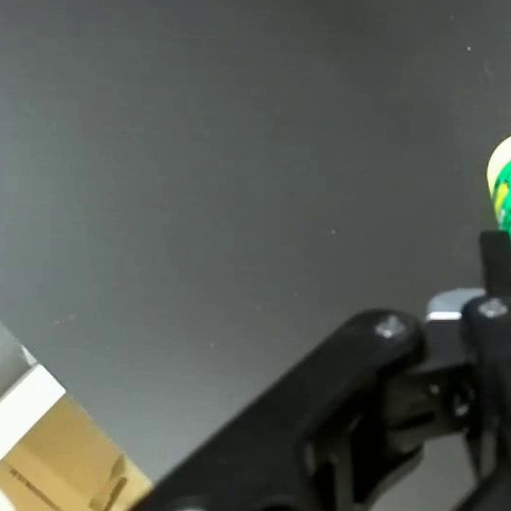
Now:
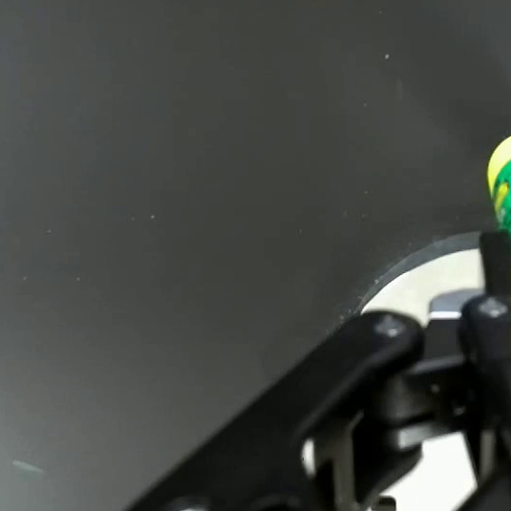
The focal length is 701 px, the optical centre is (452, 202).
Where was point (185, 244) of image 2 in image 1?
[365, 245]
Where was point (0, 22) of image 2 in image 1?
[175, 129]
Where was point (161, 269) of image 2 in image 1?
[354, 269]
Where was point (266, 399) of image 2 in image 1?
on the gripper
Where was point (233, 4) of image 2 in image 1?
[337, 51]
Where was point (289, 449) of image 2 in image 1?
on the gripper
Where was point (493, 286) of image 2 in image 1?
on the gripper
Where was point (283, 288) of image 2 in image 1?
[449, 253]
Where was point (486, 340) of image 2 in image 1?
on the gripper
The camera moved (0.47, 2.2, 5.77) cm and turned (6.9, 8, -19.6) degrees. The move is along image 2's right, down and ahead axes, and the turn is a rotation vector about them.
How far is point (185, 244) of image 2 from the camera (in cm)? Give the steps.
Match in image 1: (365, 245)
Lens distortion: small
With the camera's turn undone = (365, 245) rotated by (-6.9, -8, 19.6) degrees = (239, 281)
Shift in x = 239 − 185 = 54 px
Pixels from centre = 239 − 452 = -213 px
Depth = (focal length × move right − pixels from centre × move ahead) / shift = (701 × 0.47 − (-213) × 5.77) / 54 = (329.47 − (-1229.01)) / 54 = 1558.48 / 54 = 28.9 cm
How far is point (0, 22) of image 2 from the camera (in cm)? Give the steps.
Match in image 1: (175, 129)
Lens distortion: small
With the camera's turn undone = (175, 129) rotated by (-6.9, -8, 19.6) degrees = (90, 100)
Shift in x = 90 − 0 = 90 px
Pixels from centre = 90 − 452 = -362 px
Depth = (focal length × move right − pixels from centre × move ahead) / shift = (701 × 0.47 − (-362) × 5.77) / 90 = (329.47 − (-2088.74)) / 90 = 2418.21 / 90 = 26.9 cm
